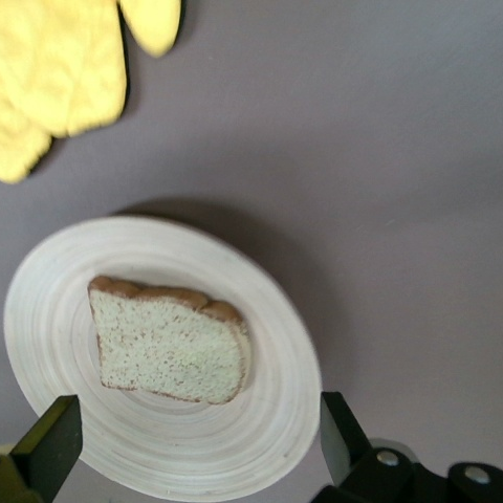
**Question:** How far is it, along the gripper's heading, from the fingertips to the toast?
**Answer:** 18.9 cm.

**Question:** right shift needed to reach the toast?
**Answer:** No.

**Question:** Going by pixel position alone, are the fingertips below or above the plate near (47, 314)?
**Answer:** Below.

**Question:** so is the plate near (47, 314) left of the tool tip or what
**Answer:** Yes.

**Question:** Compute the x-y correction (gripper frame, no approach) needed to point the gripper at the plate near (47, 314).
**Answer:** Left: 15.2 cm and down: 2.1 cm.

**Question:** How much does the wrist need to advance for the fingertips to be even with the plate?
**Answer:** 20.6 cm.

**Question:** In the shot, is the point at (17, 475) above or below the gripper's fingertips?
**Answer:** Below.

